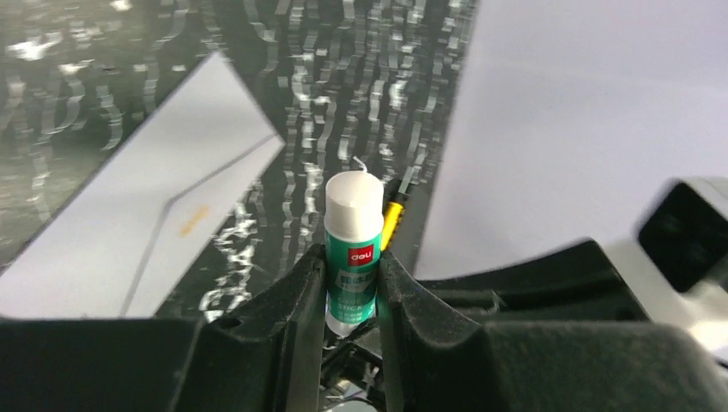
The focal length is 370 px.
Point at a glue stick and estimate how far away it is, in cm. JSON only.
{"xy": [354, 189], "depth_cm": 11.5}
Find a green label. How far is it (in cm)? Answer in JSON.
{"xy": [352, 257], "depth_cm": 12.3}
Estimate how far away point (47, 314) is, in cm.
23.6
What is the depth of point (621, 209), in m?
0.638
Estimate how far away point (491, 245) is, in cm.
77.5
